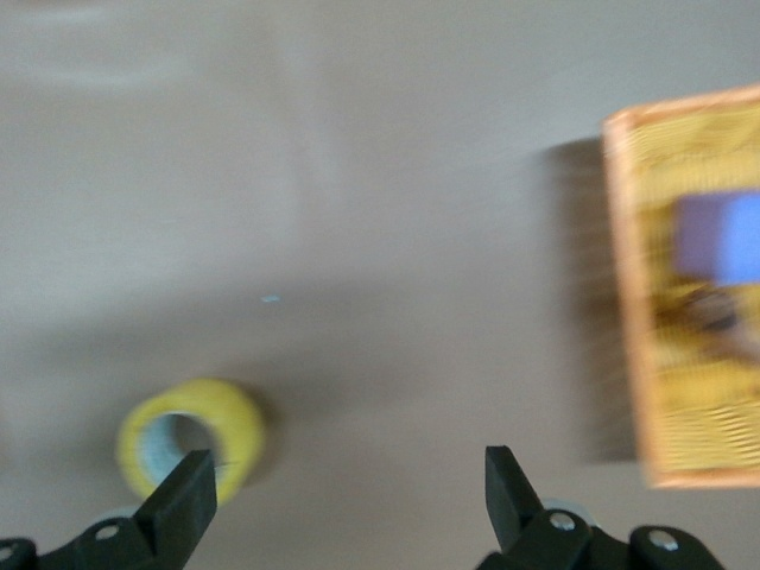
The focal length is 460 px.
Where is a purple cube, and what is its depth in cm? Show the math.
Position in the image: (719, 225)
Opposite edges: (717, 192), (717, 284)
Size in the image = 284 - 192 = 92 px
Real size ≈ 6.6 cm
Depth = focal length * real size / size in the image = 460 * 6.6 / 92 = 33.0 cm
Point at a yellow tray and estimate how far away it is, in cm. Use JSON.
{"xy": [692, 145], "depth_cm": 34.8}
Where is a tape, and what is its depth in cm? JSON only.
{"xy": [149, 451], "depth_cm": 41.9}
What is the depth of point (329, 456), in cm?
43.1
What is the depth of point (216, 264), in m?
0.423
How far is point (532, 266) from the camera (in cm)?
39.4
